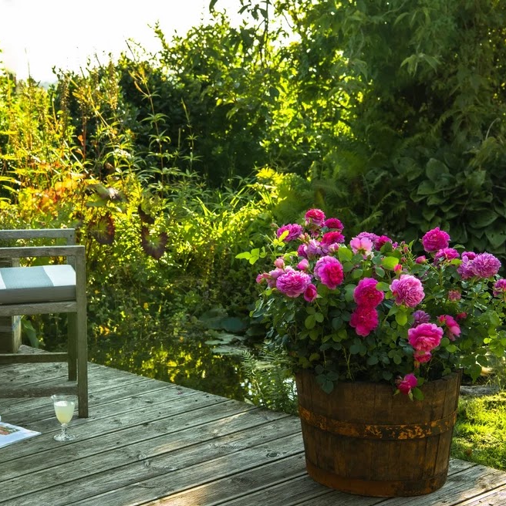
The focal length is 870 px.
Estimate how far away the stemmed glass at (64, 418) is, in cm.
327.1
